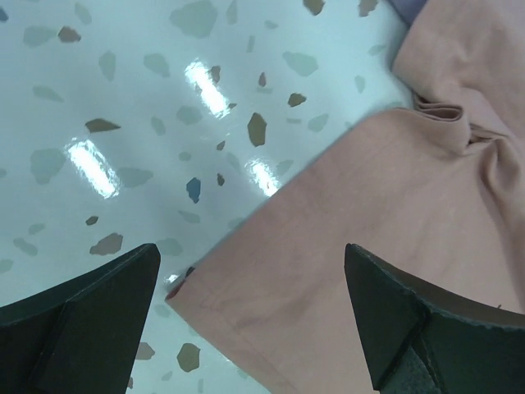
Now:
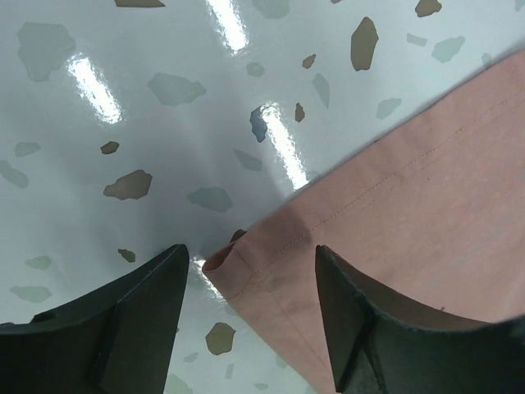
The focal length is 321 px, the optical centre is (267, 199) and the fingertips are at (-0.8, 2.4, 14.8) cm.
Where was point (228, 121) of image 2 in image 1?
[171, 192]
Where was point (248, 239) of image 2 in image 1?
[196, 272]
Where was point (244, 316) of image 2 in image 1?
[203, 334]
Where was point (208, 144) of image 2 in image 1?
[160, 209]
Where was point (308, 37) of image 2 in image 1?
[218, 131]
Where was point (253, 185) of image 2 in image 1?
[196, 233]
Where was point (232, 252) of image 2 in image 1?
[185, 283]
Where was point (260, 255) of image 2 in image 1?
[207, 283]
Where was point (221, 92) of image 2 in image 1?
[163, 174]
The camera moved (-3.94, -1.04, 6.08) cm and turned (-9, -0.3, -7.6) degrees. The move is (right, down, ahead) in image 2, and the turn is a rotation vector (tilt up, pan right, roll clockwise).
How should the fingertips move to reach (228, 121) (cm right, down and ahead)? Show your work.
Match in image 1: (171, 192)
Lens distortion: small
Corrected for the turn = (171, 192) rotated by (9, 0.3, 7.6) degrees = (176, 128)
Disparity in x = 176 − 228 = -52 px
Pixels from centre = 176 − 267 = -91 px
Depth = (focal length × move right − pixels from centre × move ahead) / disparity = (321 × (-3.94) − (-91) × 6.08) / (-52) = (-1264.74 − (-553.28)) / (-52) = -711.46 / (-52) = 13.7 cm
Right of the camera = (x − centre x) × depth / focal length = (228 − 267) × 13.7 / 321 = -1.7 cm
Down from the camera = (y − centre y) × depth / focal length = (121 − 199) × 13.7 / 321 = -3.3 cm
Offset = (right, down, depth) − fingertips = (-1.7, -3.3, 13.7) − (-0.8, 2.4, 14.8) = (-0.9, -5.7, -1.1) cm
Between the fingers? no
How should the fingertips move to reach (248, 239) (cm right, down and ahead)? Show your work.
Match in image 1: (196, 272)
Lens distortion: small
Corrected for the turn = (196, 272) rotated by (9, 0.3, 7.6) degrees = (194, 211)
Disparity in x = 194 − 248 = -54 px
Pixels from centre = 194 − 267 = -73 px
Depth = (focal length × move right − pixels from centre × move ahead) / disparity = (321 × (-3.94) − (-73) × 6.08) / (-54) = (-1264.74 − (-443.84)) / (-54) = -820.9 / (-54) = 15.2 cm
Right of the camera = (x − centre x) × depth / focal length = (248 − 267) × 15.2 / 321 = -0.9 cm
Down from the camera = (y − centre y) × depth / focal length = (239 − 199) × 15.2 / 321 = 1.9 cm
Offset = (right, down, depth) − fingertips = (-0.9, 1.9, 15.2) − (-0.8, 2.4, 14.8) = (-0.1, -0.5, 0.4) cm
Between the fingers? maybe
